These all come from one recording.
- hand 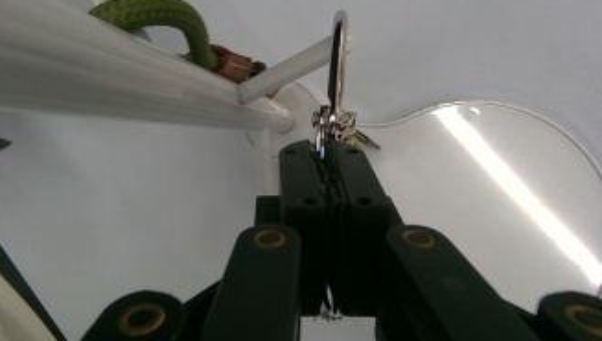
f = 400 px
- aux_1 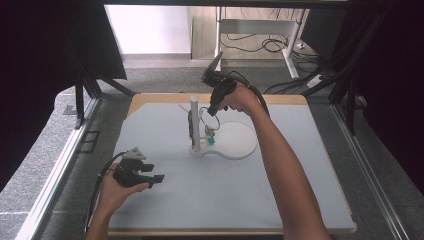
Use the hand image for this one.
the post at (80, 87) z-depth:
2.7 inches.
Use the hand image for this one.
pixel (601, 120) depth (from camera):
10.1 inches.
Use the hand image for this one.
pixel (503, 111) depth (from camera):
10.0 inches.
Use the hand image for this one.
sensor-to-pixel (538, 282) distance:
10.2 inches.
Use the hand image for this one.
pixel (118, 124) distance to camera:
12.2 inches.
